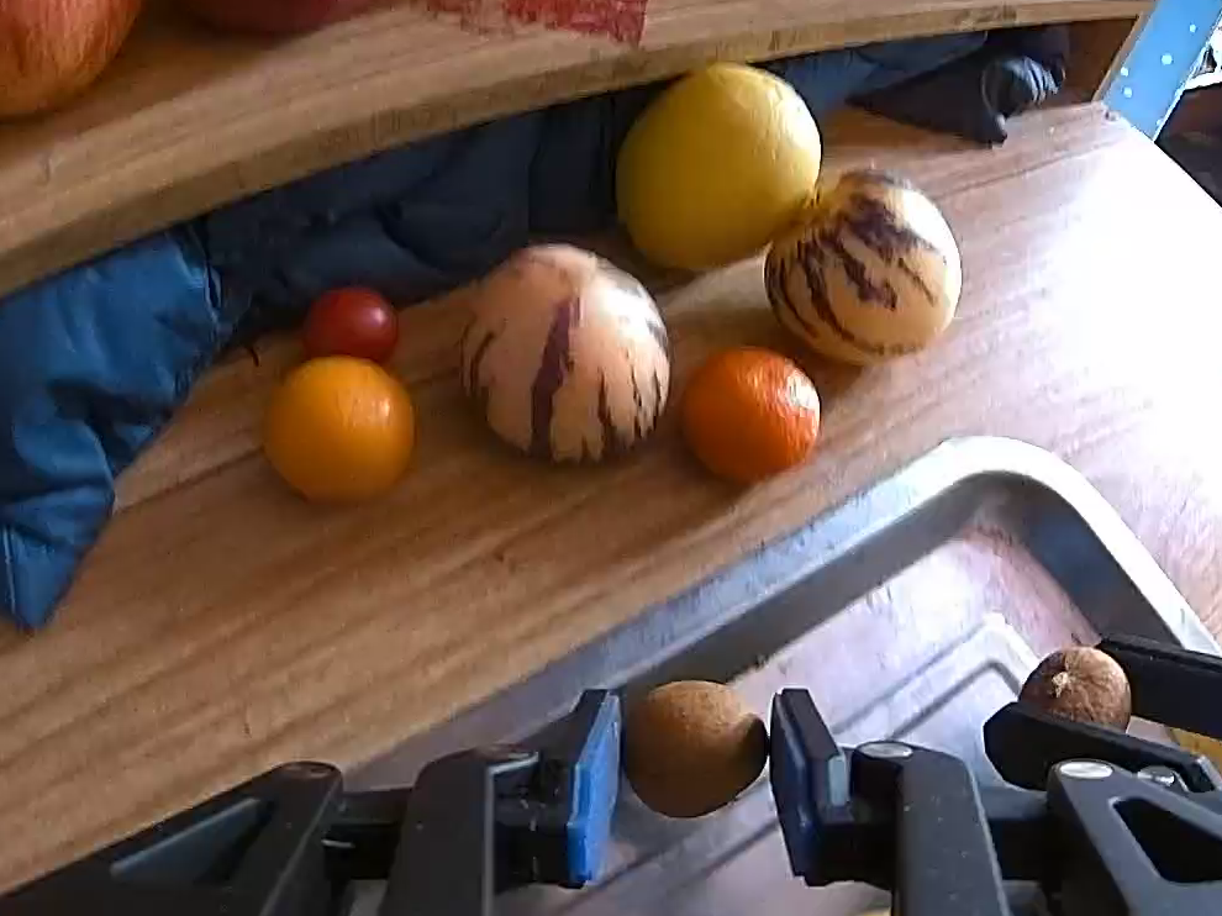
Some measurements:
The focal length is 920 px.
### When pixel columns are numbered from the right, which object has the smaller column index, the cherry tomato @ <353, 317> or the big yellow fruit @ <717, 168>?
the big yellow fruit

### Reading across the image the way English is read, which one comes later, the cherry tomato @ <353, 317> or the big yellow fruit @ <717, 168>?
the big yellow fruit

